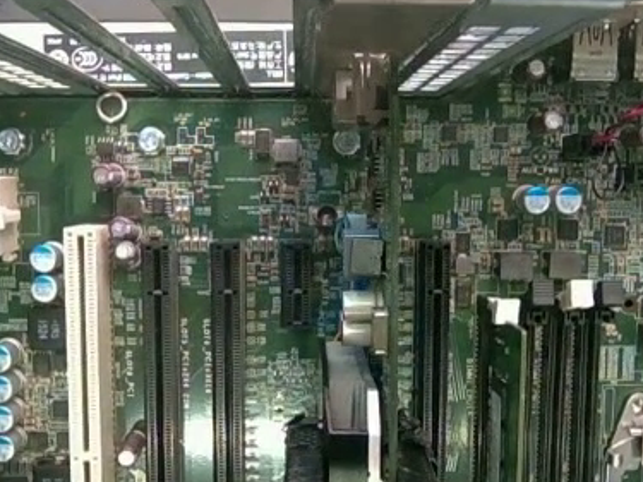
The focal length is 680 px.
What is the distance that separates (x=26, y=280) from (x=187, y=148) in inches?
2.47

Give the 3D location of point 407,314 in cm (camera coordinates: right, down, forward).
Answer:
(2.6, 2.2, 20.6)

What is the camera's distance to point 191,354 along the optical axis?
0.206 meters

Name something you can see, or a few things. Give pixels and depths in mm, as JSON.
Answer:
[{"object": "gpu", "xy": [350, 458], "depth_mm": 134}, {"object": "green motherboard", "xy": [228, 244], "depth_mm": 202}]

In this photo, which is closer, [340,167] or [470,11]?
[470,11]

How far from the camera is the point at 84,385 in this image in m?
0.196

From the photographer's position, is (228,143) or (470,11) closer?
(470,11)

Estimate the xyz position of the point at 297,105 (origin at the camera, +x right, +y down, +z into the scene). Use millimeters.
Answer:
(-7, -41, 202)

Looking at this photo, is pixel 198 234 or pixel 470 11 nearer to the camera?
pixel 470 11

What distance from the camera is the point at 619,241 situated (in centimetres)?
20.8

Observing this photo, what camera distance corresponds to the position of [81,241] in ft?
0.628

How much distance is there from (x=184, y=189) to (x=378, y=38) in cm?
9.7

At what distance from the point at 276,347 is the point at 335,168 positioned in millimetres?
57

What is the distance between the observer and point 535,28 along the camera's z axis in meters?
0.107

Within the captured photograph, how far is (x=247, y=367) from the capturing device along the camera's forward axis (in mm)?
208

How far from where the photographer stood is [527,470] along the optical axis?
212mm

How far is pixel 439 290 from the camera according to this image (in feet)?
0.671

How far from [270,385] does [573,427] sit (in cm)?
9.6
